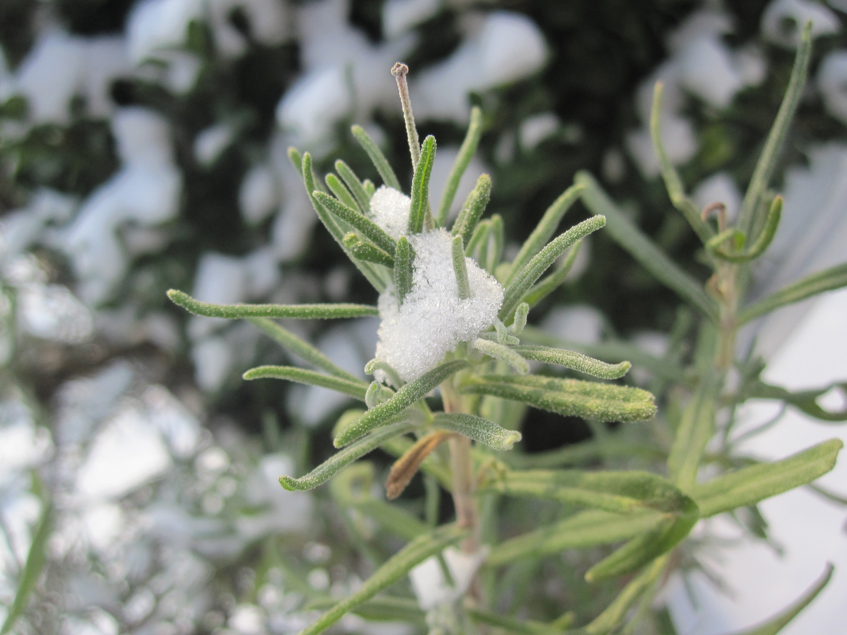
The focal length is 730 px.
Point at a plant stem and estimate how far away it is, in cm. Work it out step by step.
Position in the image: (462, 474)
Endpoints: (449, 381), (473, 552)
Size in the image = √((473 − 449)² + (552 − 381)²) = 173 px
Actual size ≈ 2.5 cm
Depth = focal length × actual size / size in the image = 730 × 2.5 / 173 = 10.5 cm
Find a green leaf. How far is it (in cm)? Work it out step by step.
Position in the image: (776, 136)
Endpoints: (744, 232), (810, 22)
Size in the image = √((810 − 744)² + (232 − 22)²) = 220 px
Actual size ≈ 3.2 cm
Depth = focal length × actual size / size in the image = 730 × 3.2 / 220 = 10.6 cm
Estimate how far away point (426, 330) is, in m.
0.086
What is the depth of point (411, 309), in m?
0.087
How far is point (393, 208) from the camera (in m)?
0.093
